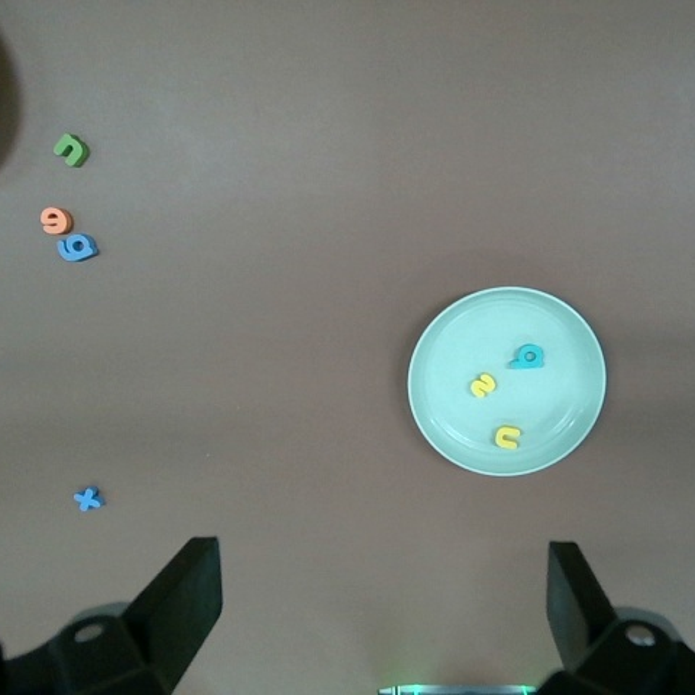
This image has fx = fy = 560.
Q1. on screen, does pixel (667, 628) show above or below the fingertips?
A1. Pixel (667, 628) appears below the fingertips in the image.

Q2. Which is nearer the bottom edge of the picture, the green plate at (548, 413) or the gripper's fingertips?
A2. The gripper's fingertips are nearer the bottom of the picture than the green plate at (548, 413).

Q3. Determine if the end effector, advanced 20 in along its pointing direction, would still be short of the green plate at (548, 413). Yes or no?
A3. No.

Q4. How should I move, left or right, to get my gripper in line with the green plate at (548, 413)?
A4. It's right for the green plate at (548, 413).

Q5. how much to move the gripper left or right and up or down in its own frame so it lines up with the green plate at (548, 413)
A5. Shift 5.6 in right and 2.2 in down.

